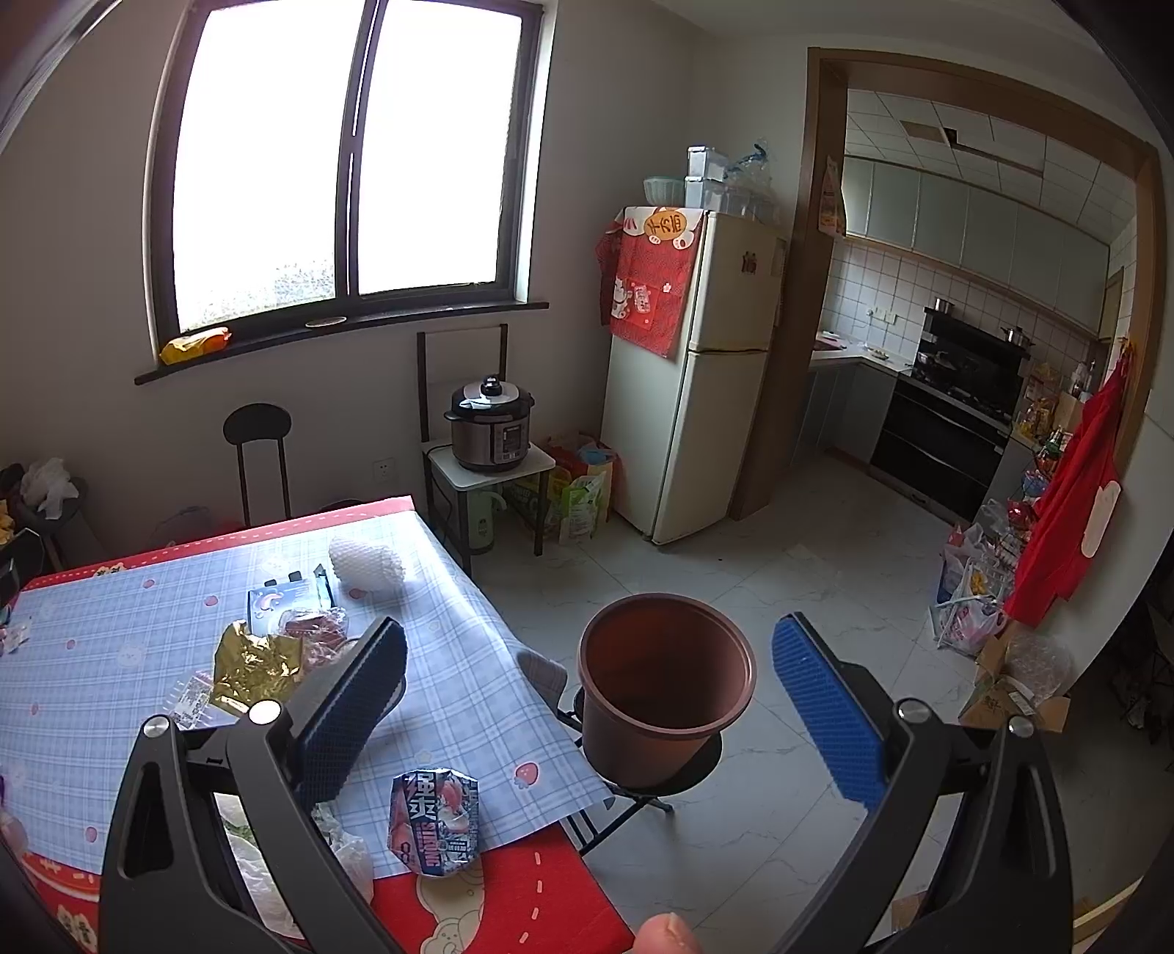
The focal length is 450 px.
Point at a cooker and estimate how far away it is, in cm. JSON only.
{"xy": [491, 412], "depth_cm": 139.0}
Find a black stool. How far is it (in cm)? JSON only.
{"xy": [254, 422], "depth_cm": 108.6}
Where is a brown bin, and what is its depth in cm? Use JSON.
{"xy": [666, 671], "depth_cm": 74.8}
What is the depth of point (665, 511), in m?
1.828
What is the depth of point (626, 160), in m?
1.578
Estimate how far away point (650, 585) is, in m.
1.746
